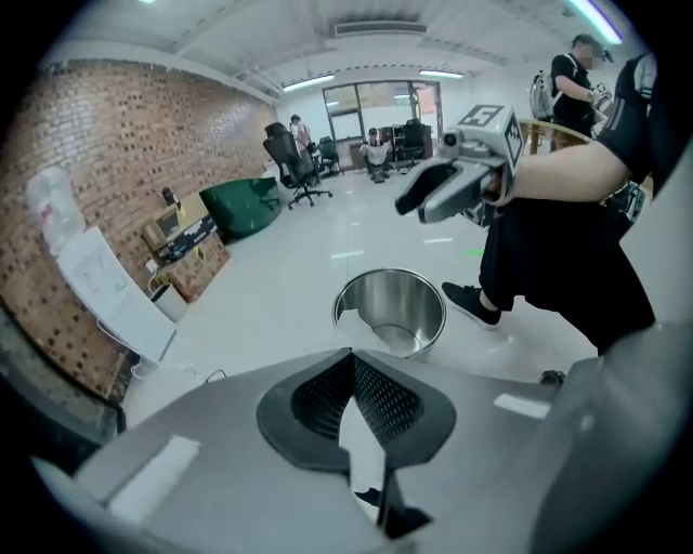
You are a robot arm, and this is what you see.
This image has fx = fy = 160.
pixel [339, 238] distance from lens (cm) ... 129.8
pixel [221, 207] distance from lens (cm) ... 141.8
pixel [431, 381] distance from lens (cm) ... 6.5
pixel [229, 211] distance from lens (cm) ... 150.4
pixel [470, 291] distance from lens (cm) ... 57.0
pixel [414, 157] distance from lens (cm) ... 343.4
